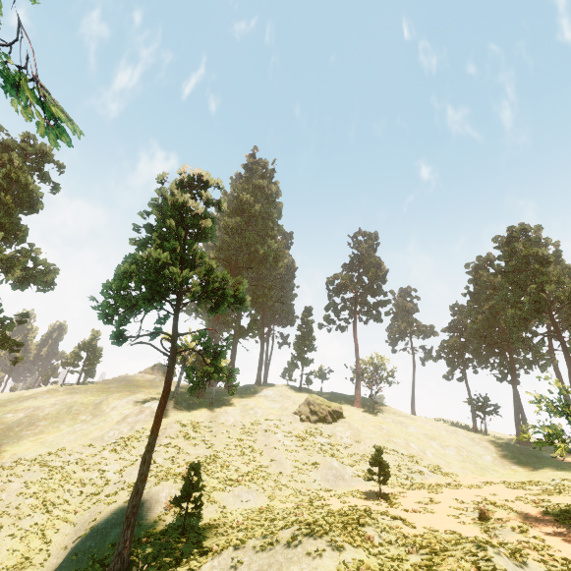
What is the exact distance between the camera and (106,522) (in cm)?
1871

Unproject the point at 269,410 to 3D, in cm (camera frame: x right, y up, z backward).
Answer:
(-211, -1620, -4036)

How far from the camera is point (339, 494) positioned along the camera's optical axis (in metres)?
24.3

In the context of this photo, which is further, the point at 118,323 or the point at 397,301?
the point at 397,301

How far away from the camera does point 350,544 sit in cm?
1230

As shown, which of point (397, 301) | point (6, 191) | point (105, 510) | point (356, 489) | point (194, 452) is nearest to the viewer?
point (105, 510)

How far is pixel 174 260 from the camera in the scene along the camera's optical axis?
58.4 ft

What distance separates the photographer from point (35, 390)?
180 ft

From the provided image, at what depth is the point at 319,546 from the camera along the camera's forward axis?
11.9 metres

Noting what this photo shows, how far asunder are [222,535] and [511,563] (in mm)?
13471

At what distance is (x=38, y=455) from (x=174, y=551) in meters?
21.4

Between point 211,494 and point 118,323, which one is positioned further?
point 211,494

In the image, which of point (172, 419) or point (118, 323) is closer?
point (118, 323)

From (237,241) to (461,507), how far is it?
52.0 metres

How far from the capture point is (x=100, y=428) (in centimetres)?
3445

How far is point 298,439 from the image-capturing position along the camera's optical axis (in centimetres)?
3261

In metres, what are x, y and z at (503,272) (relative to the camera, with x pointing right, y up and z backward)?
(30.13, 1.74, -44.49)

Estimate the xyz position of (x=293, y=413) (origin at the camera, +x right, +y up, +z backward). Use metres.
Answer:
(0.92, -16.02, -39.08)

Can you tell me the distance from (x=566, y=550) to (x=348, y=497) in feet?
43.5

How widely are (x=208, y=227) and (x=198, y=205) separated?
1.52m

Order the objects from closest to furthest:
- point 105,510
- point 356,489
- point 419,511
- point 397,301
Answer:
point 419,511 → point 105,510 → point 356,489 → point 397,301

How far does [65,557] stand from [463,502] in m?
25.1

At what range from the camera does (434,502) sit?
21247 millimetres
